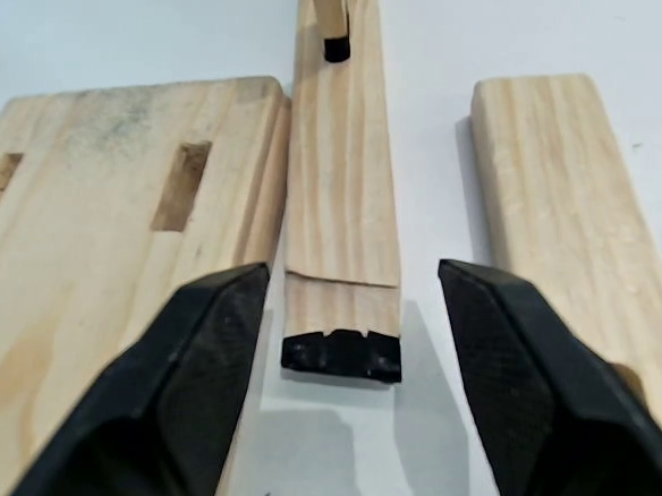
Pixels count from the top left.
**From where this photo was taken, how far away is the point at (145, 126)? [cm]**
13.9 cm.

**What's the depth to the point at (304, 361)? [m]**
0.101 m.

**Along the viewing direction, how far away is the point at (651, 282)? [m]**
0.088 m.

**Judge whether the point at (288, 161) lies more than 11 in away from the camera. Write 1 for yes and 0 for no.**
0

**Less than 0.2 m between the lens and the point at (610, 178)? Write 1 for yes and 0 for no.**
1

